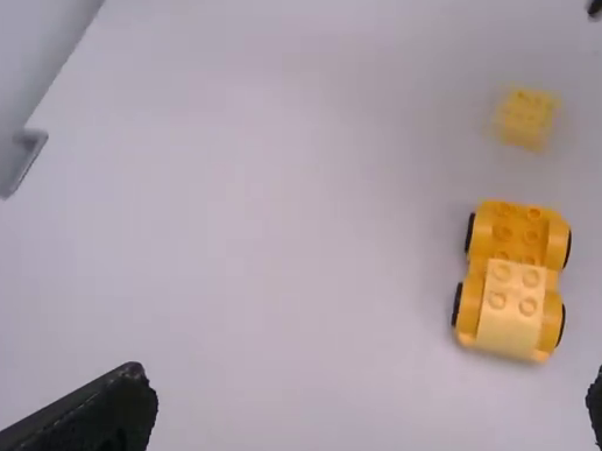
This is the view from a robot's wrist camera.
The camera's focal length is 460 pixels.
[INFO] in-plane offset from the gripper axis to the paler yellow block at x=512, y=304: right: 77 mm, then down: 71 mm
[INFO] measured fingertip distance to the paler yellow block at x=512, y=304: 165 mm
